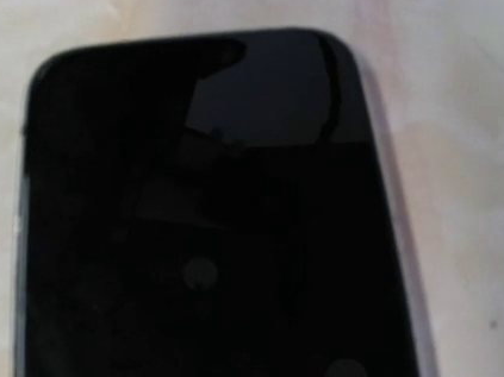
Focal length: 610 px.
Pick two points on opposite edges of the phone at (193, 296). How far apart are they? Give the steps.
Actual size ≈ 7.1 cm
Edges: (18, 300), (404, 292)
Apparent size = sqrt((404 - 18)^2 + (300 - 292)^2) = 386 px
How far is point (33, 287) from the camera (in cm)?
11.0
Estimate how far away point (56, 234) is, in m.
0.113
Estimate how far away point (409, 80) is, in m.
0.133
